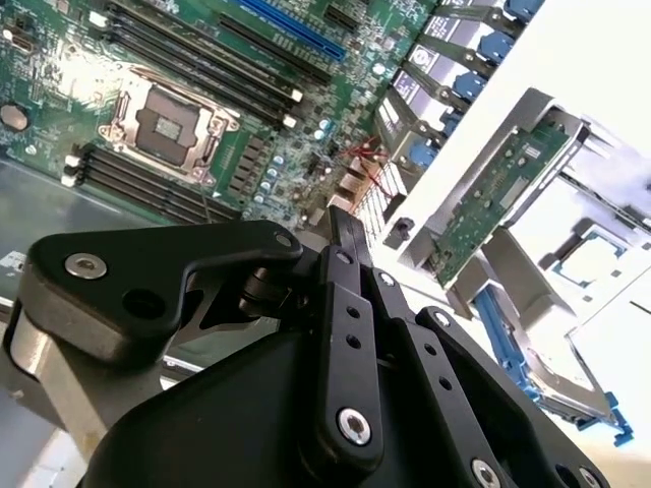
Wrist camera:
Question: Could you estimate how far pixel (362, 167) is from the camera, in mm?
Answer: I'd say 330 mm.

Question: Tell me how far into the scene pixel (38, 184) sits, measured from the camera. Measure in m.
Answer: Estimated at 0.337 m.

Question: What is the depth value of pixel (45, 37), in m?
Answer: That's 0.295 m.

